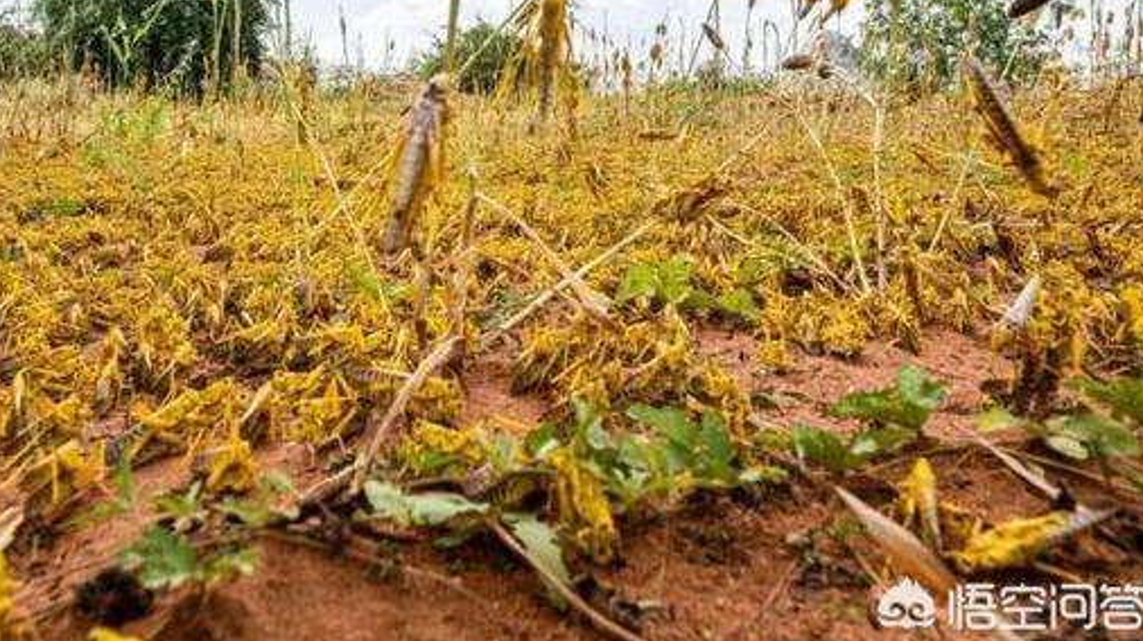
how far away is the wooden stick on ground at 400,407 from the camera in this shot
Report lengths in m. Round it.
0.35 metres
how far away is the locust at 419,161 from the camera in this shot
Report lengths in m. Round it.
0.32 metres
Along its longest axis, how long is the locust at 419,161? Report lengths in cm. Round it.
6 centimetres
